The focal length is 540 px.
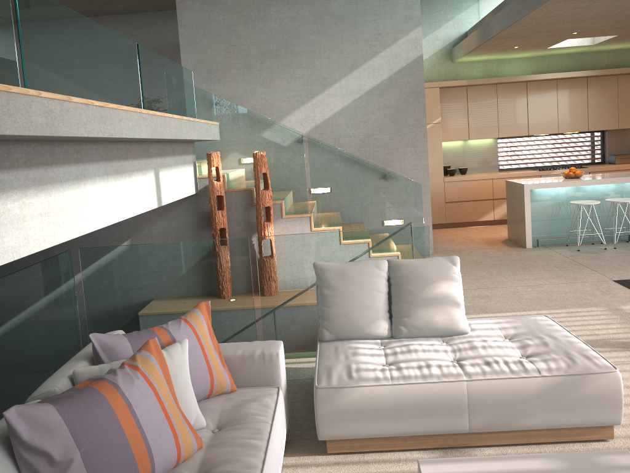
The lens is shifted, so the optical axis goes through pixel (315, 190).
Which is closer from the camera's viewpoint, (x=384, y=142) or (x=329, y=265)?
(x=329, y=265)

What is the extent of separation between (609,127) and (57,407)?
32.9ft

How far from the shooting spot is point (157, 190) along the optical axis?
4.78 meters

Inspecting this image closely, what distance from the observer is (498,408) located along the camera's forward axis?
9.16ft

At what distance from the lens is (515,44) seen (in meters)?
8.29

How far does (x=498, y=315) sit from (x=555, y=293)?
0.92 metres

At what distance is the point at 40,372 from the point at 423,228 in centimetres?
287

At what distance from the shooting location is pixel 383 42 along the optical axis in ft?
24.2

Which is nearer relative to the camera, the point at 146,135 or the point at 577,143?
the point at 146,135

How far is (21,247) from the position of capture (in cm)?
267

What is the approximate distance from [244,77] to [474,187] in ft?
14.9

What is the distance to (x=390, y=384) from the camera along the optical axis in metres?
2.82

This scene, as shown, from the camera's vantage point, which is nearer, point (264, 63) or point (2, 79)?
point (2, 79)

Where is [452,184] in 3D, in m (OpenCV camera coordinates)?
(2.42, -0.11, 9.56)

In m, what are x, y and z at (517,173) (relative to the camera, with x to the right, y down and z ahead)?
(3.54, -0.29, 9.49)

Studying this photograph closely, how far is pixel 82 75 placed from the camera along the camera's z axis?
3.27m

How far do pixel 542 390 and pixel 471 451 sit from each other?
0.49 metres

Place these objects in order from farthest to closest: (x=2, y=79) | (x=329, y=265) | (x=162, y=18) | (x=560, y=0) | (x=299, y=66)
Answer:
(x=162, y=18) > (x=299, y=66) > (x=560, y=0) > (x=329, y=265) > (x=2, y=79)

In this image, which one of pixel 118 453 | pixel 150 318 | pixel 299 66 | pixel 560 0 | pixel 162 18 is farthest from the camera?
pixel 162 18

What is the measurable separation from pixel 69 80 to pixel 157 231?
11.1 feet

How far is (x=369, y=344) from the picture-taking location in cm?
340

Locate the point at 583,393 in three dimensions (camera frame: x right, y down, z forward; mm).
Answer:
(1370, 1035, 2774)

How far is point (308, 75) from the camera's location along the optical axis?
745 centimetres
